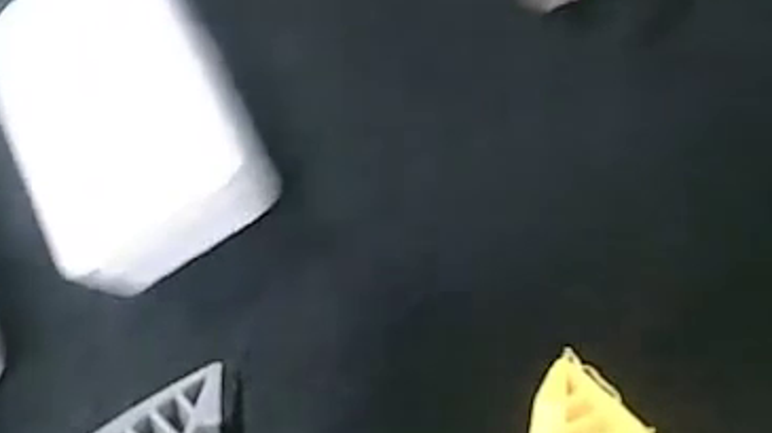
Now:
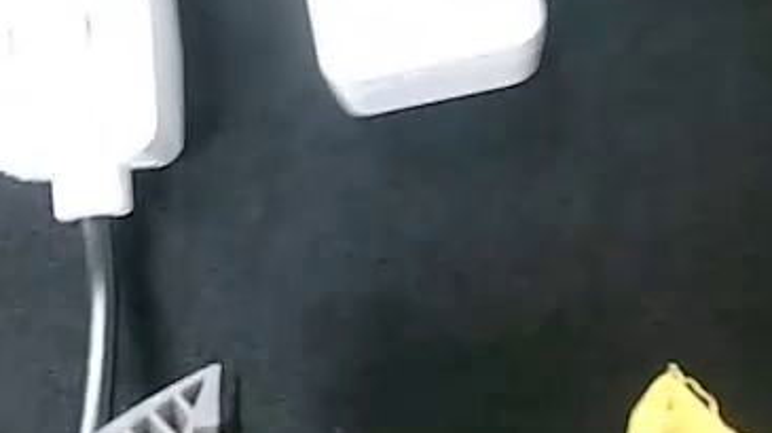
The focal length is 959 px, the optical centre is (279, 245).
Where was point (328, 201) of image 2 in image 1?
[146, 372]
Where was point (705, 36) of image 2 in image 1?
[418, 117]
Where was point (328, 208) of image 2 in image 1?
[148, 378]
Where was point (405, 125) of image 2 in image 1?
[191, 281]
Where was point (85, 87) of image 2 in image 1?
out of view
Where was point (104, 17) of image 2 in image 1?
out of view
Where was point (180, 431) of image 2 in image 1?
on the gripper
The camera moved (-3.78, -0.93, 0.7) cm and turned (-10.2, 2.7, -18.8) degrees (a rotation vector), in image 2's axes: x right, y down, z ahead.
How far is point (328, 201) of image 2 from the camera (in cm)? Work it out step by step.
Same point in image 1: (146, 372)
Lens distortion: small
With the camera's turn undone = (146, 372) rotated by (10.2, -2.7, 18.8) degrees = (95, 147)
Shift in x = 95 - 328 = -233 px
Pixels from centre = 95 - 279 = -184 px
Depth = (focal length * move right - pixels from centre * move ahead) / shift = (959 * (-3.78) - (-184) * 0.7) / (-233) = (-3625.02 - (-128.8)) / (-233) = -3496.22 / (-233) = 15.0 cm
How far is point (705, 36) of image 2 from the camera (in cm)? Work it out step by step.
Same point in image 1: (418, 117)
Lens distortion: small
With the camera's turn undone = (418, 117) rotated by (10.2, -2.7, 18.8) degrees = (440, -11)
Shift in x = 440 - 705 = -265 px
Pixels from centre = 440 - 279 = 161 px
Depth = (focal length * move right - pixels from centre * move ahead) / shift = (959 * (-3.78) - 161 * 0.7) / (-265) = (-3625.02 - 112.7) / (-265) = -3737.72 / (-265) = 14.1 cm
